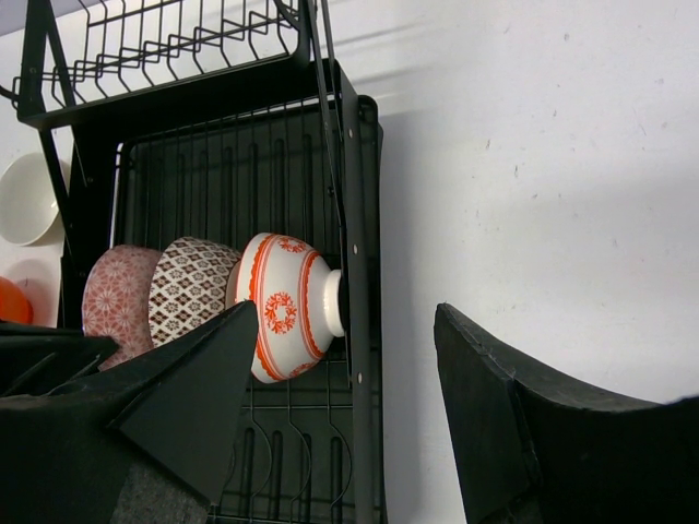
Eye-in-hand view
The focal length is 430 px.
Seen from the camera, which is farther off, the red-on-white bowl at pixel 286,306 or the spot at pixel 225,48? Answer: the spot at pixel 225,48
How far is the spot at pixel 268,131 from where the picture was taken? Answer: around 43.3 cm
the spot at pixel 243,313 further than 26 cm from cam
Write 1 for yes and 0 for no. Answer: 0
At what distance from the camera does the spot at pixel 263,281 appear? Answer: around 28.2 cm
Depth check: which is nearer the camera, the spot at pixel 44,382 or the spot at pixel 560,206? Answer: the spot at pixel 44,382
